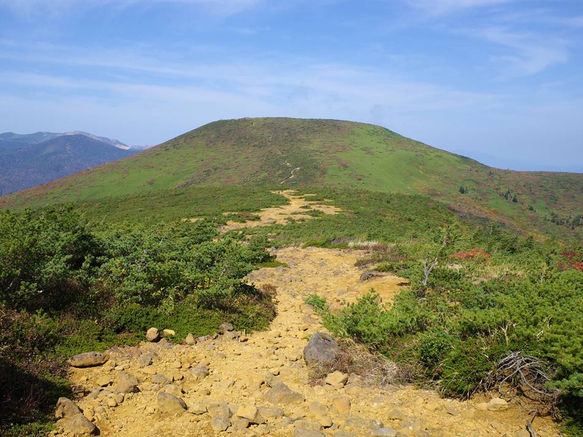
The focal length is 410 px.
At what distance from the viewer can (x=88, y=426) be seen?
4.34 metres

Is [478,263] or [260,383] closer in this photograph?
[260,383]

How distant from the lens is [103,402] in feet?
16.2

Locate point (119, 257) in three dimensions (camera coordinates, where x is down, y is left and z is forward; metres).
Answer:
(0.84, 3.69, 8.55)

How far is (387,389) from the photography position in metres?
5.47

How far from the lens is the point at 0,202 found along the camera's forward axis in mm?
62030

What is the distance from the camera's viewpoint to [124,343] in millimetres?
6515

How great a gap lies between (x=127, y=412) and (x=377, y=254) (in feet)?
38.5

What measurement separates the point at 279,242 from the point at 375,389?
14.9m

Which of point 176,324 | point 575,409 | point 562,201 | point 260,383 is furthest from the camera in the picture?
point 562,201

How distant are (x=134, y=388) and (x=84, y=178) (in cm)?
7908

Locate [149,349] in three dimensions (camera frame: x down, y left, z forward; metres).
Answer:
(2.15, 2.33, 6.52)

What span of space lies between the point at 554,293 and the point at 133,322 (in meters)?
6.88

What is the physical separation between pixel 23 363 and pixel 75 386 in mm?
756

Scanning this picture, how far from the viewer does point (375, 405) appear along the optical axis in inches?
200

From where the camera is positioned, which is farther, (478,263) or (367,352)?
(478,263)

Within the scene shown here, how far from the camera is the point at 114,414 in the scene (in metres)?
4.77

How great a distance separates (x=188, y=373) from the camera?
236 inches

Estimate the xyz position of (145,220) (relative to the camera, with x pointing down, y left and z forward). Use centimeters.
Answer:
(11, 947, 2600)

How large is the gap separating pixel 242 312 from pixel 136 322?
85.3 inches

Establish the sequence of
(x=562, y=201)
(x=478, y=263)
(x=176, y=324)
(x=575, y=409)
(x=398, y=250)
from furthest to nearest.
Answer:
(x=562, y=201) > (x=398, y=250) > (x=478, y=263) > (x=176, y=324) > (x=575, y=409)

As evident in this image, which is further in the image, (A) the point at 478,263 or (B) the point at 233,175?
(B) the point at 233,175

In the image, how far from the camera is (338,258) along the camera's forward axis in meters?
15.6
